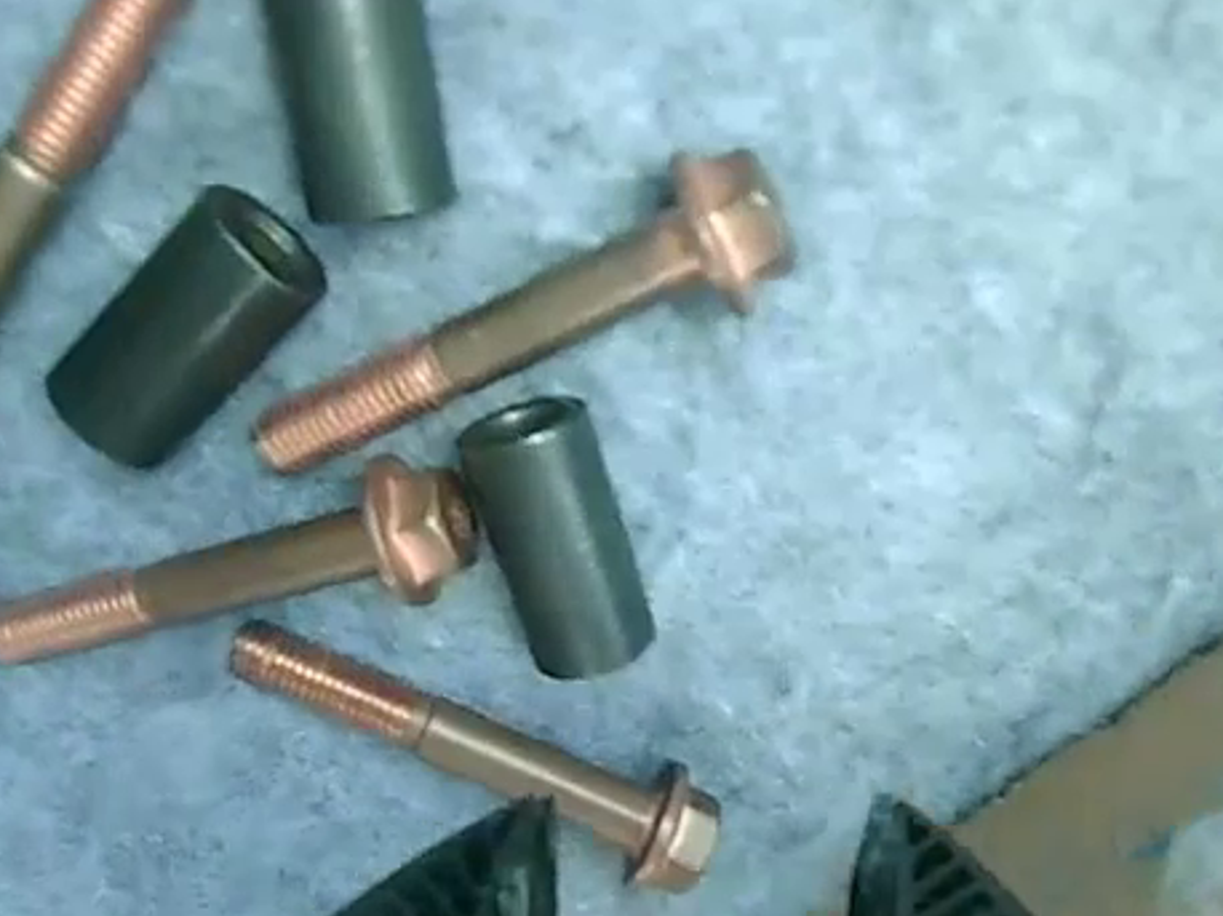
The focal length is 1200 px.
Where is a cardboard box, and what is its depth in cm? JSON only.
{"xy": [1149, 773], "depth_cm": 16.2}
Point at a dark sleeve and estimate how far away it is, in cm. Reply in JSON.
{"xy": [554, 535], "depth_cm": 15.5}
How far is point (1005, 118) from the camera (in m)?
0.14
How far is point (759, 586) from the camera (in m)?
0.17
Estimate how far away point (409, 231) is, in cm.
15.2
